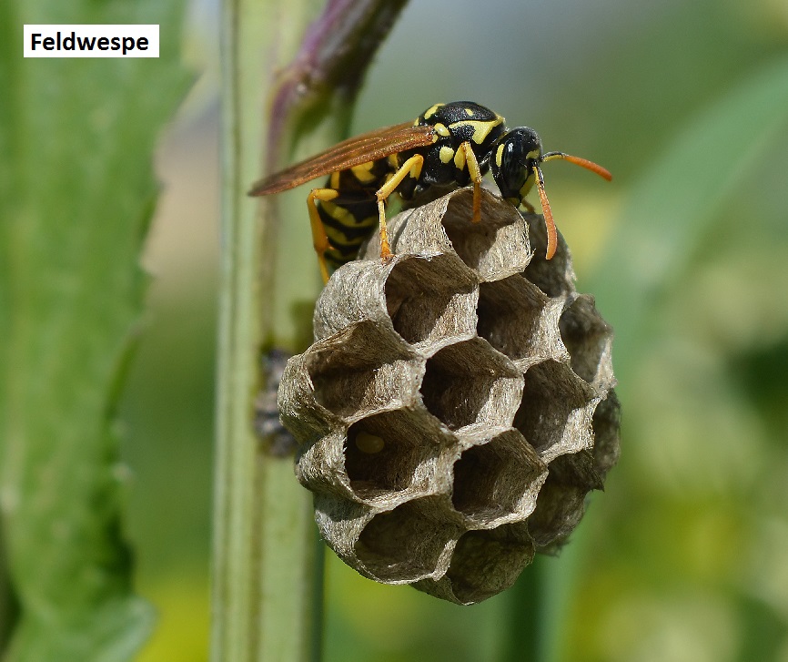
The wasp at [413, 172] — how long is it? Roughly is fine. Say it as you would aloud.
twenty millimetres
50 millimetres: is the nest comb wider than that? Write 1 for yes and 0 for no.
0
distance from the nest comb at [453, 401] to the wasp at [413, 172]? Roughly is fine. Say it as you would aloud.
fourteen millimetres
Estimate depth: the wasp at [413, 172]. Roughly is fine. Say it as you would aloud.
seventy-four millimetres
Depth of the nest comb from the viewer? Roughly is fine. Say it as you would aloud.
seventy-one millimetres
